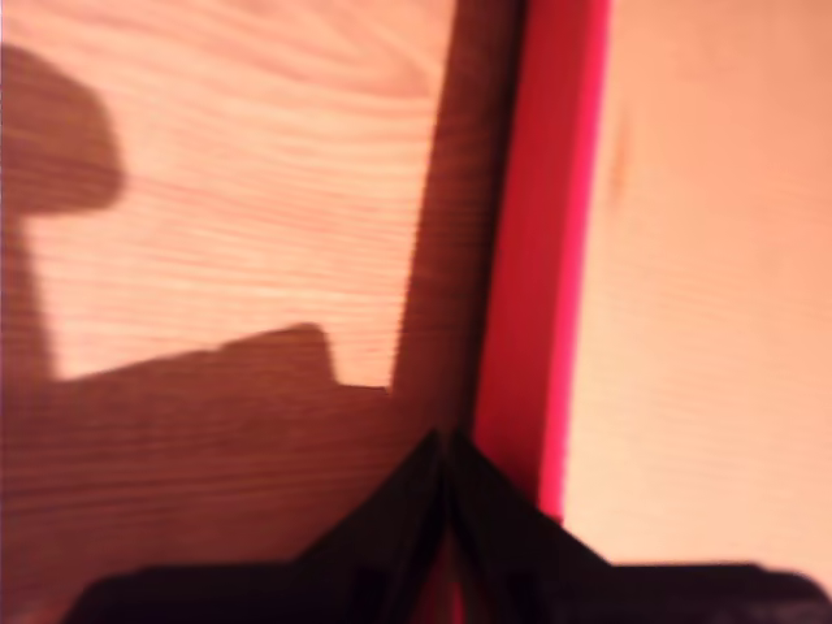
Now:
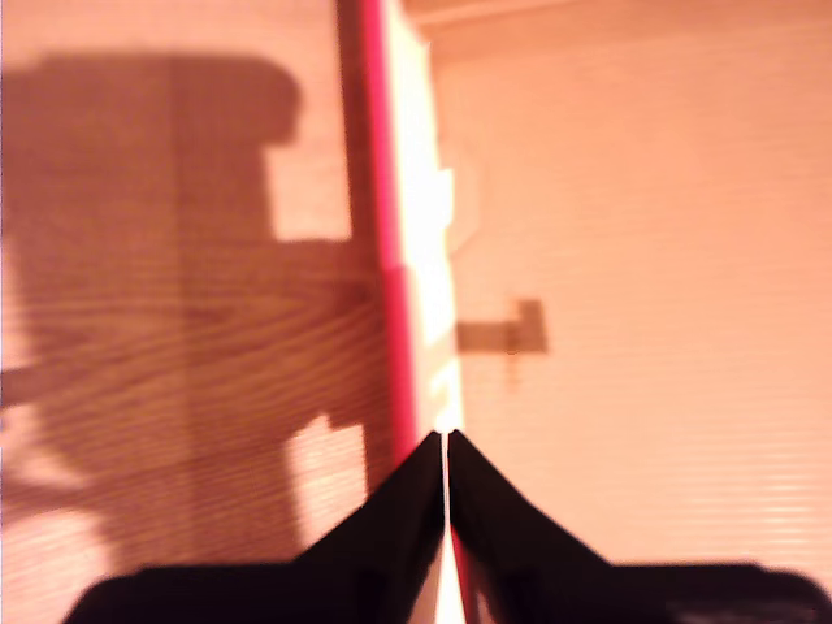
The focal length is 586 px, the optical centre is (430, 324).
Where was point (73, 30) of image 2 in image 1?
out of view
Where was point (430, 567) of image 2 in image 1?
on the gripper
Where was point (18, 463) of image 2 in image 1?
out of view
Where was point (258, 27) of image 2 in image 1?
out of view
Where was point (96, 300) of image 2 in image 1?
out of view
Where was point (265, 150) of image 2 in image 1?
out of view
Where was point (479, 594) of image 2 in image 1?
on the gripper
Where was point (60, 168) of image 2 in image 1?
out of view
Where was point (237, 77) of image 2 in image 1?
out of view
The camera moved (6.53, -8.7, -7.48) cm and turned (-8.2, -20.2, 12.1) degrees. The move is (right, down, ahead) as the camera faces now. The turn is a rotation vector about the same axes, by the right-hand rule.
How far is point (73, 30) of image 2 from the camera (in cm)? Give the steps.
Match in image 1: out of view, so can't triangulate
Depth by eye ≈ 20.5 cm
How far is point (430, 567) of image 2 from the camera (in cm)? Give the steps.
Match in image 1: it moves with the camera, so can't triangulate
Depth by eye ≈ 10.5 cm
